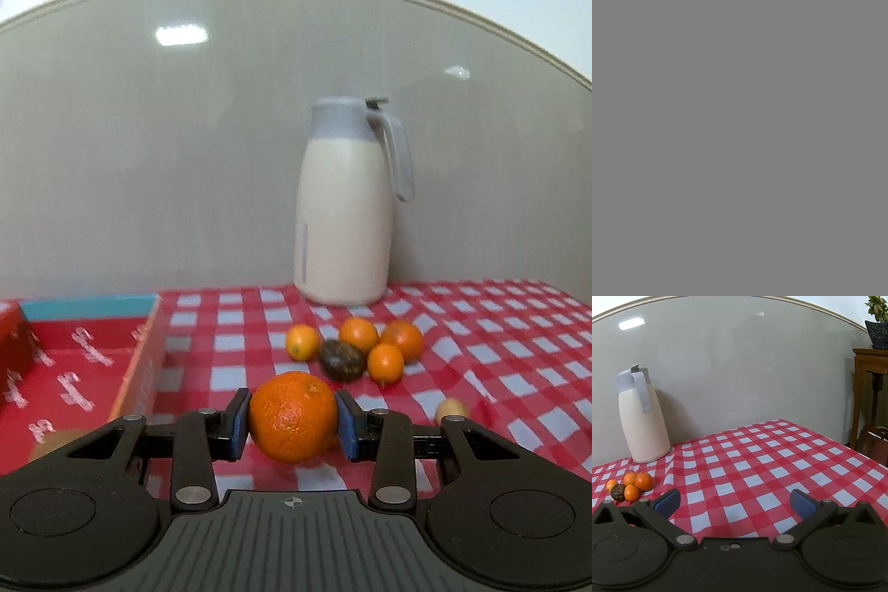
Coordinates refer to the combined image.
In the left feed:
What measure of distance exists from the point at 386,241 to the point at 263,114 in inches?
10.43

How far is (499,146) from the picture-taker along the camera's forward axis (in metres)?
0.52

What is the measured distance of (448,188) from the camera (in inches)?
21.19

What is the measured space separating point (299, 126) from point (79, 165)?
1.148ft

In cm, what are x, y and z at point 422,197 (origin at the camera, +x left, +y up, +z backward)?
(-21.5, 17.0, -53.7)

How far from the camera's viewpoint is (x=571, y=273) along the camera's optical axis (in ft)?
2.15

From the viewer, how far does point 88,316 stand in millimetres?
290

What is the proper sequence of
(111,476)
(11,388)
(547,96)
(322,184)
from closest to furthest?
(111,476) → (11,388) → (322,184) → (547,96)

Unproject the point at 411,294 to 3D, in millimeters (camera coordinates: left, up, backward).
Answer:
(-166, 3, -472)

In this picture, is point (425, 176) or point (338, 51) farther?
point (425, 176)

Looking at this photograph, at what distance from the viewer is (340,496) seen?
0.195 ft

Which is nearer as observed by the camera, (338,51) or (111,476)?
(111,476)

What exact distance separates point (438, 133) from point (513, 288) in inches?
12.08

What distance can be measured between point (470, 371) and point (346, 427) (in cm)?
20.5

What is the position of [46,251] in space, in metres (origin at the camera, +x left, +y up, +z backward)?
(0.422, 0.081, -0.463)

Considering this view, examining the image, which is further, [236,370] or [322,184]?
[322,184]

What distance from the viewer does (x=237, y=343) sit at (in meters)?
0.34

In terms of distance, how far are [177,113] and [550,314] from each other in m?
0.65

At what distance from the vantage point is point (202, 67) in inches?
16.48

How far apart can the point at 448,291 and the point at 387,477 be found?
491 mm

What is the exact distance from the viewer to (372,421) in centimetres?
10.4

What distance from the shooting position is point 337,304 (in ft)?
1.40

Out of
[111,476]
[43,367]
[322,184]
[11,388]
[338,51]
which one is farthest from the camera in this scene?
[338,51]
